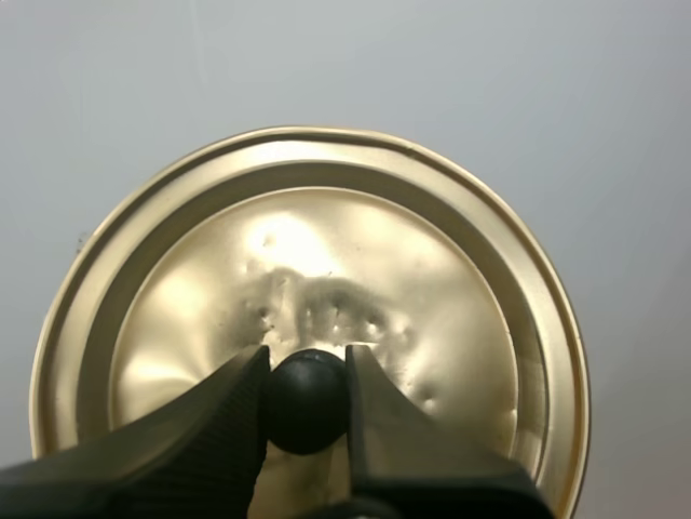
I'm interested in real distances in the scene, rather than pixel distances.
Q: Distance between the spot at column 62, row 198 and the spot at column 638, row 223 please
Tell me briefly.
A: Approximately 0.324 m.
Q: Need depth of the spot at column 638, row 223 from the camera. Tell me briefly.
A: It's about 0.232 m away.
Q: How far is the spot at column 56, row 90 from me, looking through this camera? Tell me briefly.
A: Somewhere near 0.248 m.
Q: what depth is the spot at column 656, row 256 at
Tell me briefly.
A: It's about 0.229 m away.
Q: What's the depth of the spot at column 312, row 61 in this frame? Tell me briefly.
A: Depth: 0.252 m.
Q: What's the depth to the spot at column 520, row 105? Tell me briefly.
A: It's about 0.245 m away.
